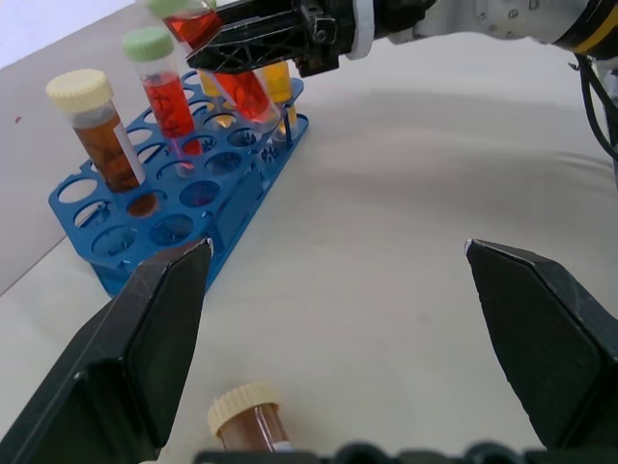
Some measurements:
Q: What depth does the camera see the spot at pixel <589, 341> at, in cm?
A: 6.0 cm
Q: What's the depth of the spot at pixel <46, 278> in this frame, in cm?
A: 28.4 cm
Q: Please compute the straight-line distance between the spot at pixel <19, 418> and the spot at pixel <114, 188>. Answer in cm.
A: 23.6 cm
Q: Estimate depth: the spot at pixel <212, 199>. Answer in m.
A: 0.267 m
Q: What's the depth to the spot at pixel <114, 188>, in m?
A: 0.263 m
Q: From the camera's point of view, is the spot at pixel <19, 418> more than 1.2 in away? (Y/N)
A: Y
